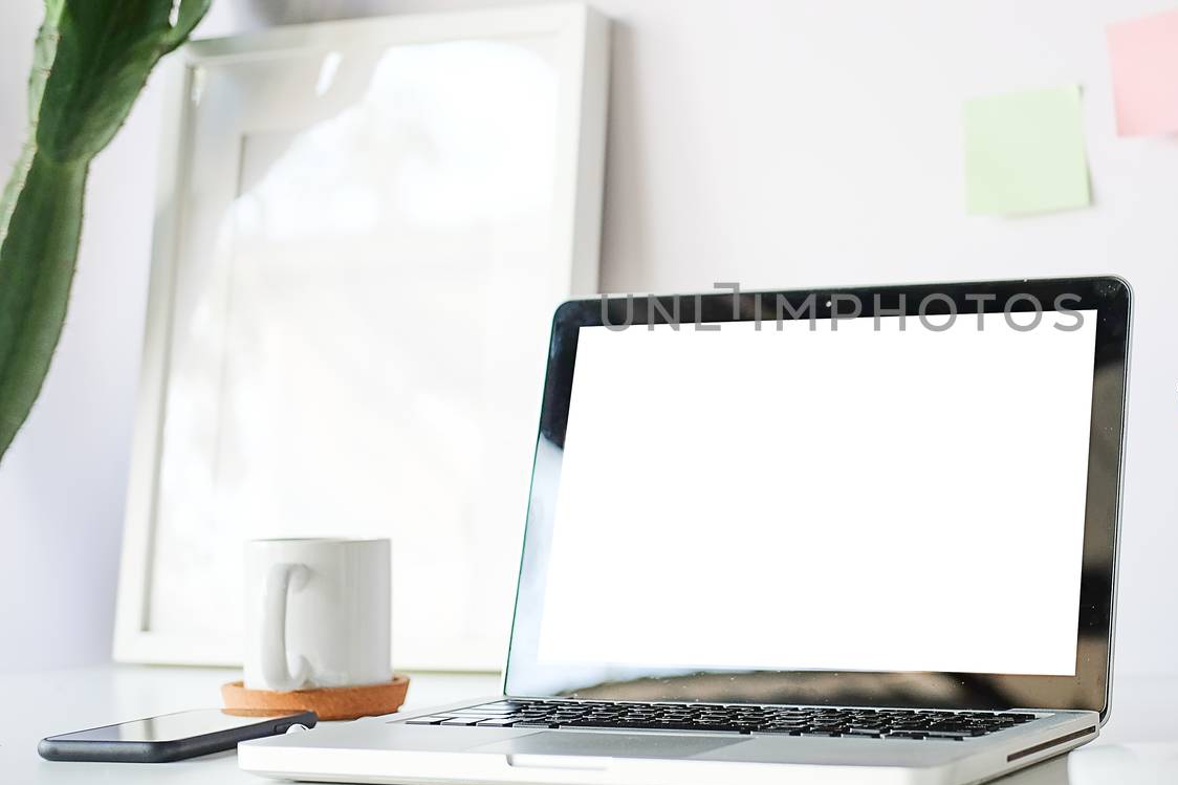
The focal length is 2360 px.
### From where this photo was taken, how far away is the black smartphone?
~99.8 cm

### For the log: distance between the laptop keyboard located at <728, 720> and the laptop located at <795, 552>?
~11.8 cm

### Along whichever side is longest, how long is the laptop keyboard?
~26.1 cm

### Estimate how far from the lens the laptop keyboard is.
~98.8 cm

